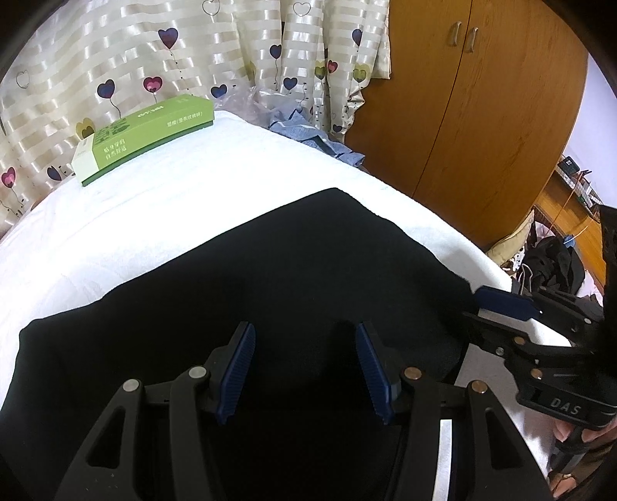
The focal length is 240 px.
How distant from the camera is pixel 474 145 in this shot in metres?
0.523

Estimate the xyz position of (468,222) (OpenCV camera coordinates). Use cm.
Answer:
(57.6, -15.1, 68.4)

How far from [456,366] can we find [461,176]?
74.5cm

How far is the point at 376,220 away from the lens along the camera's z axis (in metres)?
0.186

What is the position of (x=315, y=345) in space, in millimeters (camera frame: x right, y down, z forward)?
(6, 42, 122)

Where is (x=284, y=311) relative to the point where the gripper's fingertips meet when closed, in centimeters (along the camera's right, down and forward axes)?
(-1.1, -0.9, 0.1)

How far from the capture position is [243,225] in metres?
0.166

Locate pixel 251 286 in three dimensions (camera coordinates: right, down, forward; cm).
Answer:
(-3.1, 1.2, 13.8)

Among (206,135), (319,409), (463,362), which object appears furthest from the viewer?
(206,135)

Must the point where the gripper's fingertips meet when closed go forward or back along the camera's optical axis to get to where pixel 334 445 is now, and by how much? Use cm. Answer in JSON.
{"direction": "back", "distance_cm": 4.0}

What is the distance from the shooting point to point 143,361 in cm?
10.2

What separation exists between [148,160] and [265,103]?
0.369 m

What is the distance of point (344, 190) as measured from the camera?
0.219m

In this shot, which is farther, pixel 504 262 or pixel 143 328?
pixel 504 262

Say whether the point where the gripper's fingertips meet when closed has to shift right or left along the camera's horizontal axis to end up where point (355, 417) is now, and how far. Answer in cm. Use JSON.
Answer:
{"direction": "right", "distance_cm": 2.6}

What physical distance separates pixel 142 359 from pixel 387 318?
0.477 feet

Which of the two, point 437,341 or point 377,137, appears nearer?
point 437,341

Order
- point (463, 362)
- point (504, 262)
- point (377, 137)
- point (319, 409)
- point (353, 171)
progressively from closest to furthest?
point (319, 409) → point (463, 362) → point (353, 171) → point (504, 262) → point (377, 137)

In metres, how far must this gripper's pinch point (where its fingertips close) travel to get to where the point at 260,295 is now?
0.031

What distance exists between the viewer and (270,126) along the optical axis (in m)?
0.511

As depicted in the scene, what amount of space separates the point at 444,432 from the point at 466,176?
2.552 feet

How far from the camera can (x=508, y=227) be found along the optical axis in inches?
22.28

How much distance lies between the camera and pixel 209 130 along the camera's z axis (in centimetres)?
30.4

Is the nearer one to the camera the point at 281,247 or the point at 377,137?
the point at 281,247

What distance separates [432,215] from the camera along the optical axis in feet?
0.698

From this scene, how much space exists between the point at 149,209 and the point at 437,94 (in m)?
0.806

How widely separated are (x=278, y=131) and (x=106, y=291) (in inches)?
20.17
